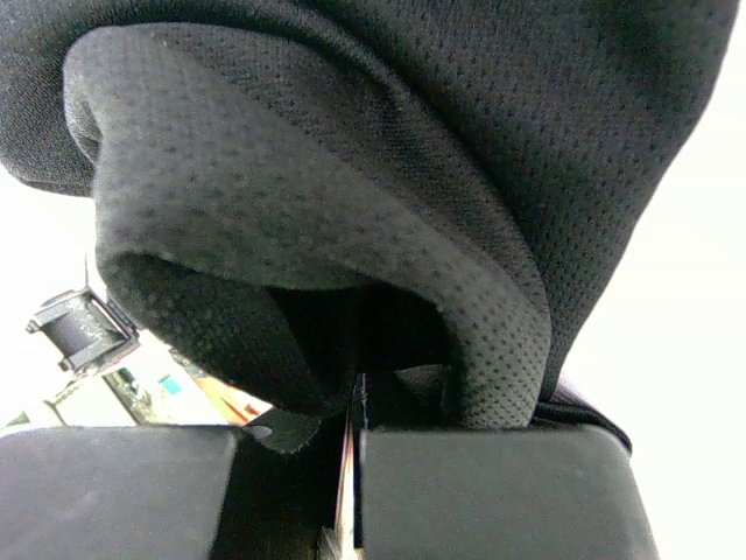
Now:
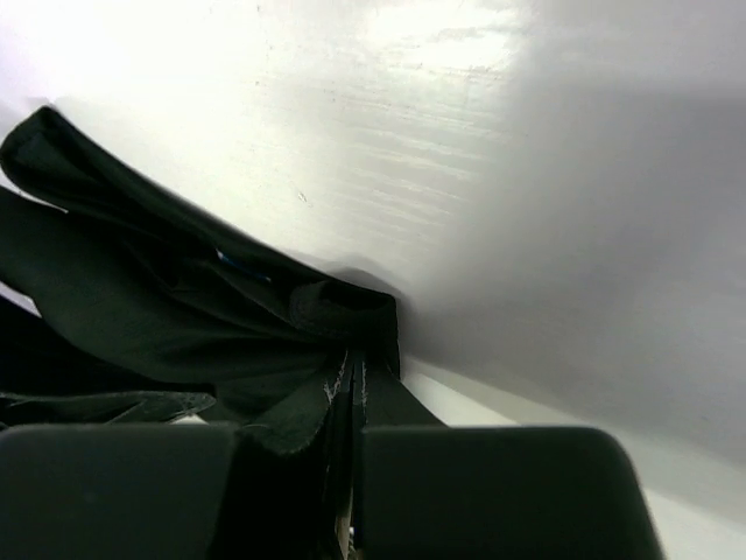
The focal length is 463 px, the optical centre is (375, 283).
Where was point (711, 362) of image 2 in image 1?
out of view
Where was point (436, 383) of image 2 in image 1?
out of view
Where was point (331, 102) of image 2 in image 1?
out of view
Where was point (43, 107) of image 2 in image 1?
out of view
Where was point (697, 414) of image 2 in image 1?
out of view
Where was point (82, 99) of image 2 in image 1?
out of view
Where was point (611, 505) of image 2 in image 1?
on the gripper
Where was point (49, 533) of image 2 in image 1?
on the gripper
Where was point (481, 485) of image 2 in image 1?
on the gripper
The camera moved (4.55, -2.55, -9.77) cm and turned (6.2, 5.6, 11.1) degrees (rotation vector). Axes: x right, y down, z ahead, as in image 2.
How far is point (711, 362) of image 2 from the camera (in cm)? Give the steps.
Same point in image 1: out of view, so can't triangulate
Depth ≈ 8.5 cm
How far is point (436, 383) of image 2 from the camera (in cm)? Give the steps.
Same point in image 1: out of view, so can't triangulate
Depth ≈ 15.1 cm
